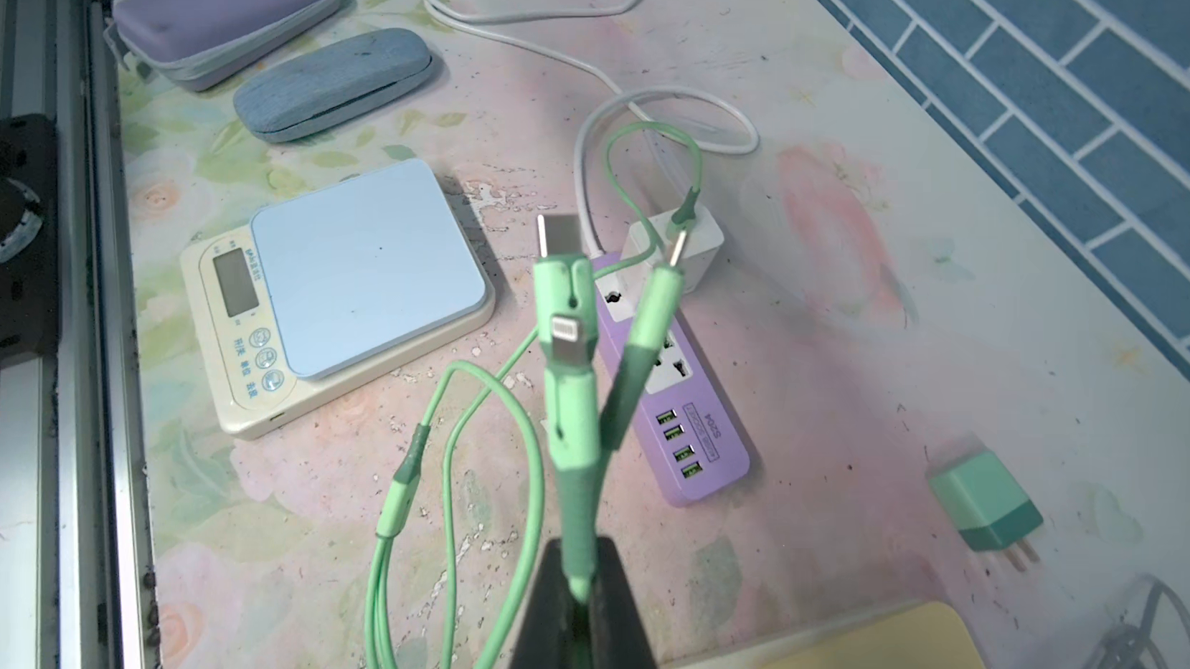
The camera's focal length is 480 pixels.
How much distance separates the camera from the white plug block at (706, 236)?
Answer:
Its depth is about 29.7 cm.
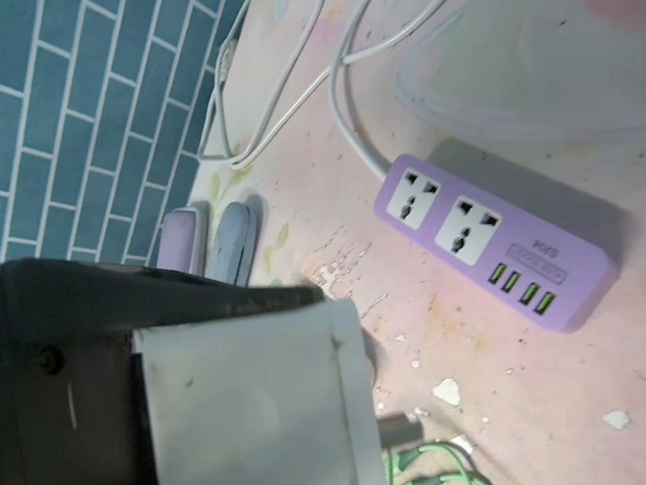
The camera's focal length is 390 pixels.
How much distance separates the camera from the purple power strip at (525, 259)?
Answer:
Its depth is about 23.1 cm.
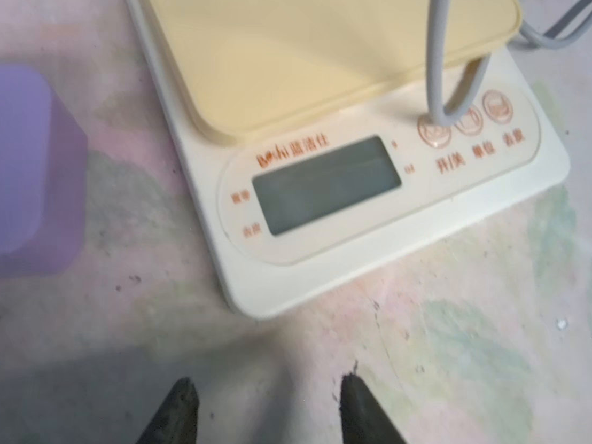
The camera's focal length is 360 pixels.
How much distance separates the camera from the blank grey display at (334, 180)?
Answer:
Its depth is about 11.0 cm.
